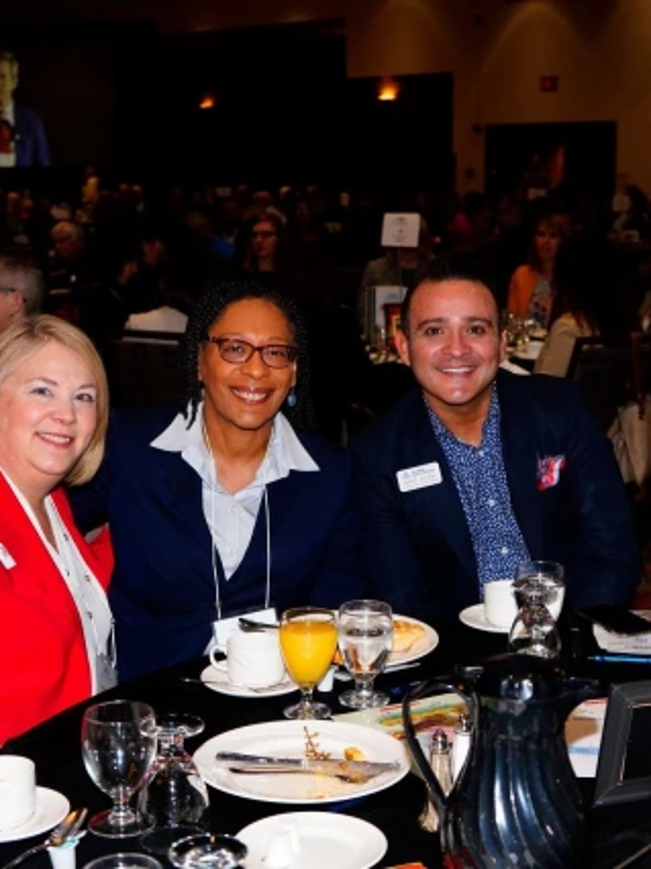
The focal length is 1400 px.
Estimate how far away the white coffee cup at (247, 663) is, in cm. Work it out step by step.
Edge pixels: (210, 659), (283, 659)
True size ~ 10.8 cm
Size in the image = 283 - 210 = 73 px
Distance = focal length * true size / size in the image = 1400 * 10.8 / 73 = 207.1 cm
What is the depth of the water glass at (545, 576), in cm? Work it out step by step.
Edge pixels: (557, 562), (557, 619)
True size ~ 9.0 cm
Size in the image = 619 - 562 = 57 px
Distance = focal length * true size / size in the image = 1400 * 9.0 / 57 = 221.1 cm
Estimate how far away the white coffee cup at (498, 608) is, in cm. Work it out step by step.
Edge pixels: (499, 580), (504, 631)
True size ~ 8.7 cm
Size in the image = sqrt((504 - 499)**2 + (631 - 580)**2) = 51 px
Distance = focal length * true size / size in the image = 1400 * 8.7 / 51 = 238.8 cm
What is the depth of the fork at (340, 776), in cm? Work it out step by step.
Edge pixels: (229, 771), (372, 778)
True size ~ 17.8 cm
Size in the image = sqrt((372 - 229)**2 + (778 - 771)**2) = 143 px
Distance = focal length * true size / size in the image = 1400 * 17.8 / 143 = 174.3 cm
